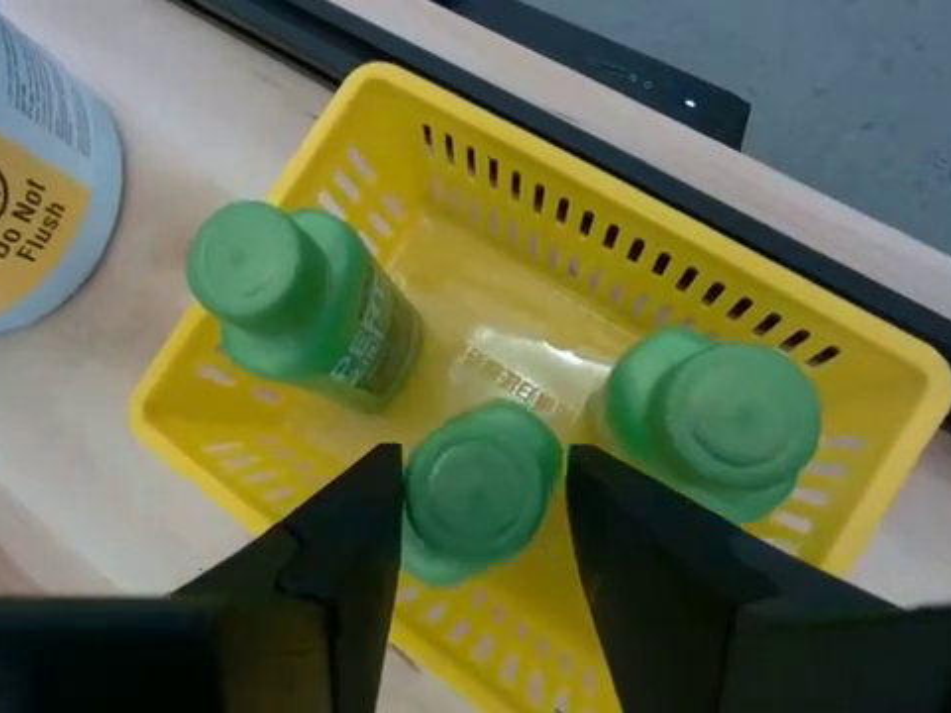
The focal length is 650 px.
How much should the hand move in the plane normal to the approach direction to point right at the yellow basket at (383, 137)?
Left: 2.2 centimetres, then up: 5.1 centimetres.
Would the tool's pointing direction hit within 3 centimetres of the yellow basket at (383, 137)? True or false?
False.
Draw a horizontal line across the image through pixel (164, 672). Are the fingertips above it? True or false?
True.
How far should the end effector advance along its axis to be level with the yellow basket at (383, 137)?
9.2 centimetres.
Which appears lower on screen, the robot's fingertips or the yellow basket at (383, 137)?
The robot's fingertips.
